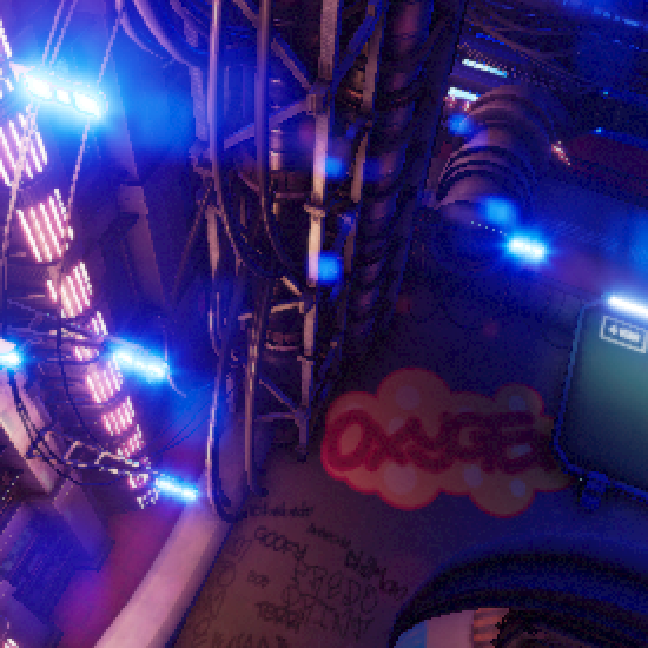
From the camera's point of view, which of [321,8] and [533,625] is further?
[533,625]

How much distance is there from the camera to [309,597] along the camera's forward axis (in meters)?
19.7

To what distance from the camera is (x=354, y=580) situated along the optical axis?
19889 millimetres

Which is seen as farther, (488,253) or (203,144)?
(488,253)

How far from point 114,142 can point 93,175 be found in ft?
2.50

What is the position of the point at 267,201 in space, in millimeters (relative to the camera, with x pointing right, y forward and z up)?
(-733, 10244, 1738)

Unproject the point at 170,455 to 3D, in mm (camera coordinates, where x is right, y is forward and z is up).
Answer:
(-4255, 23430, -3496)

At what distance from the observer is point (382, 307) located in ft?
70.3

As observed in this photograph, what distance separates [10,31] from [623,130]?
134 ft

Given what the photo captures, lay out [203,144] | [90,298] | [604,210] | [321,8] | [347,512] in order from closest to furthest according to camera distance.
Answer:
[321,8] → [203,144] → [90,298] → [347,512] → [604,210]

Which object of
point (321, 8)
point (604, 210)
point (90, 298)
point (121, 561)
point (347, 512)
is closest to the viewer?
point (321, 8)

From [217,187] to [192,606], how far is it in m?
12.0

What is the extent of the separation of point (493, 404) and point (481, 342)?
1.98 m

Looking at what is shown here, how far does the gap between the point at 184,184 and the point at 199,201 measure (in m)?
7.06

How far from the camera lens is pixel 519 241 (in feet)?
59.0

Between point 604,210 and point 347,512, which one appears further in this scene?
point 604,210

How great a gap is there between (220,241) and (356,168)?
2851mm

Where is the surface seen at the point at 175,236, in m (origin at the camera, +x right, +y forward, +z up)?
(-3.38, 17.94, 2.19)

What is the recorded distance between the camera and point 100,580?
71.5 ft

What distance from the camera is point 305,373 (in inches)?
661

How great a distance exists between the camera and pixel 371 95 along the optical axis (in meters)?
12.3

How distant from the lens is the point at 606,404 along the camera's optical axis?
21647 mm

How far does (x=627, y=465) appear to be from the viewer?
2079 centimetres
